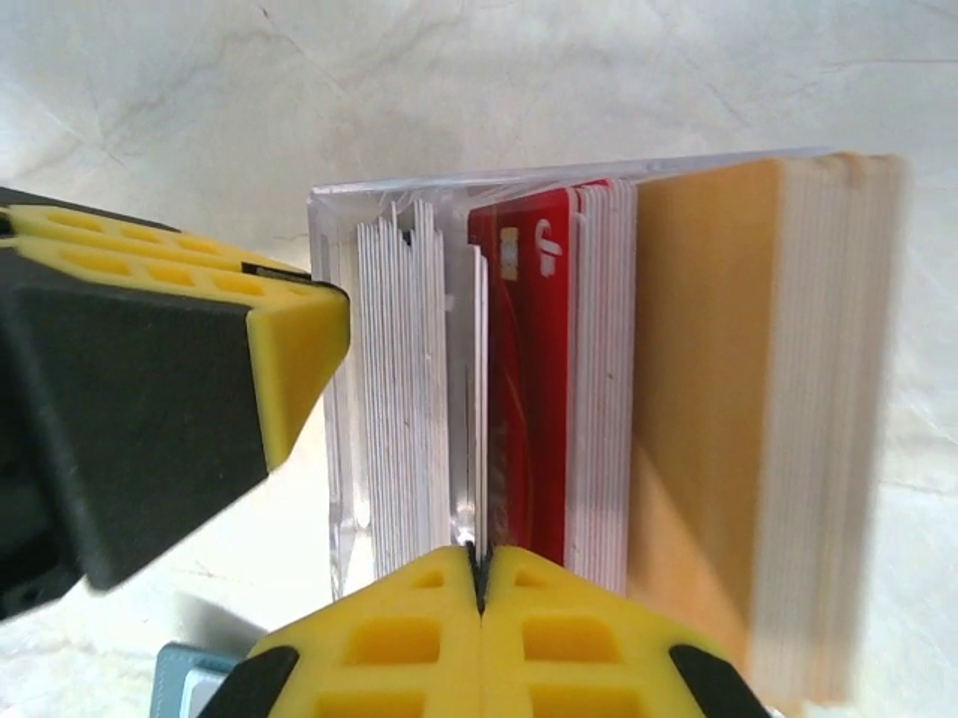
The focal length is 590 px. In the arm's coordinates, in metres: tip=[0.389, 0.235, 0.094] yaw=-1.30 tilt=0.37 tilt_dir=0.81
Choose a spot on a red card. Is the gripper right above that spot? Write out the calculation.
Red card: pixel (524, 235)
Where the gripper would land: (534, 438)
Error right in the image: about 0.003 m
Error up in the image: about 0.055 m
Image right, in the arm's axes = (cos(yaw), sin(yaw)) = (cos(-1.30), sin(-1.30)) = (0.267, -0.964)
Image up, in the arm's axes = (-sin(yaw), cos(yaw)) = (0.964, 0.267)
Move = error right * image right + error up * image up = 0.003 * (0.267, -0.964) + 0.055 * (0.964, 0.267) = (0.054, 0.012) m
New position = tip + move = (0.389, 0.235) + (0.054, 0.012) = (0.443, 0.247) m
Length of the move = sqrt(0.054^2 + 0.012^2) = 0.055 m
Lined up (within 0.02 m)? 0.055 >= 0.02, so no
